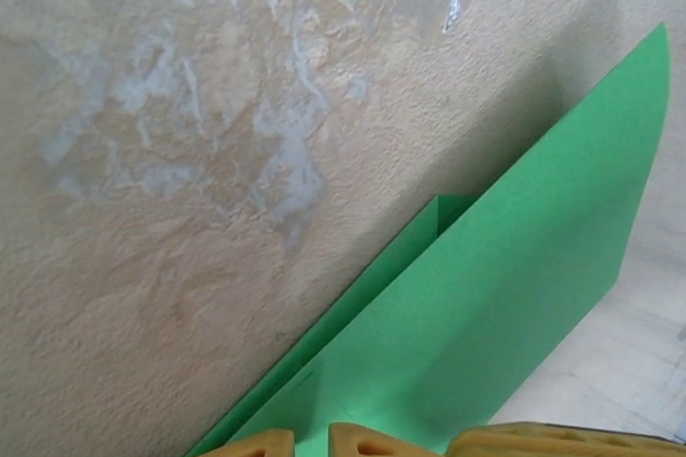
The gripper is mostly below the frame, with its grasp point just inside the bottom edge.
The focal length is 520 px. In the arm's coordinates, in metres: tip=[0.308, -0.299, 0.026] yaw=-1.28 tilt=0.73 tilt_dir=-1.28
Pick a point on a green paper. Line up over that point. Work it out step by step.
Green paper: at (473, 307)
Spot straight below the gripper: (290, 432)
Error right in the picture ≈ 0.056 m
Error up in the picture ≈ 0.006 m
Picture right, in the arm's axes = (cos(yaw), sin(yaw)) = (cos(-1.28), sin(-1.28)) = (0.287, -0.958)
Picture up, in the arm's axes = (-sin(yaw), cos(yaw)) = (0.958, 0.287)
Move = error right × picture right + error up × picture up = 0.056 × (0.287, -0.958) + 0.006 × (0.958, 0.287) = (0.022, -0.052) m
New position = tip + move = (0.308, -0.299) + (0.022, -0.052) = (0.330, -0.351) m
Distance to move = √(0.022² + (-0.052)²) = 0.056 m
Lined up already (within 0.02 m)? 0.056 ≥ 0.02, so no
